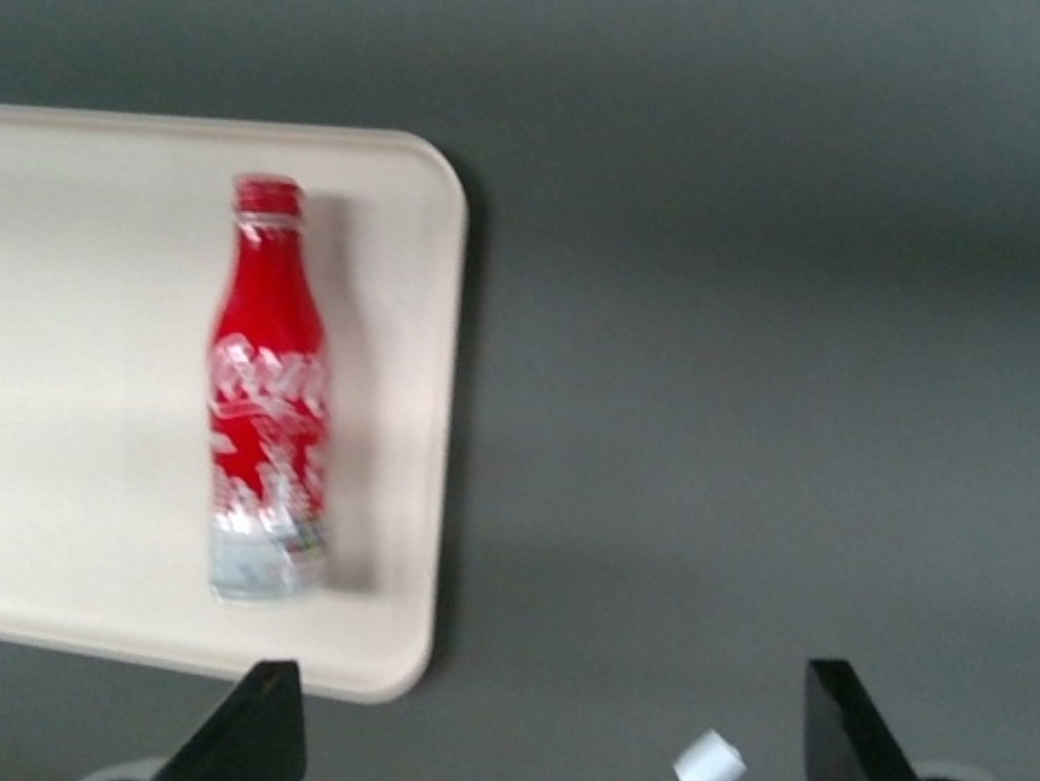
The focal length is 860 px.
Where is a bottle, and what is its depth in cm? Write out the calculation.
Location: (269, 376)
Edges: (269, 176), (269, 600)
Apparent size = 600 - 176 = 424 px
Physical size: about 19.0 cm
Distance = focal length * physical size / apparent size = 860 * 19.0 / 424 = 38.5 cm
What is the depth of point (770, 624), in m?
0.39
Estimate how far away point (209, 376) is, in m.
0.38
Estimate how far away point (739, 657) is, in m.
0.39
